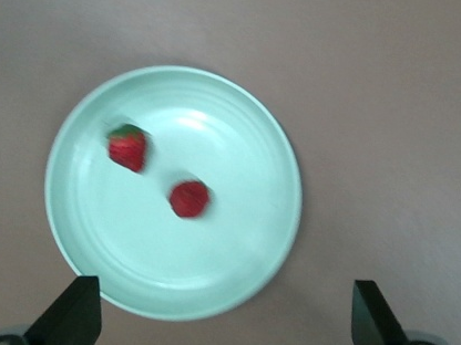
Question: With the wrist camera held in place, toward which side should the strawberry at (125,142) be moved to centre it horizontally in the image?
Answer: Right.

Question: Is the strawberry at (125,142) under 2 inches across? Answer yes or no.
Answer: Yes.

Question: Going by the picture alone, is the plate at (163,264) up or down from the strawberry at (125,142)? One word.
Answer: Down.

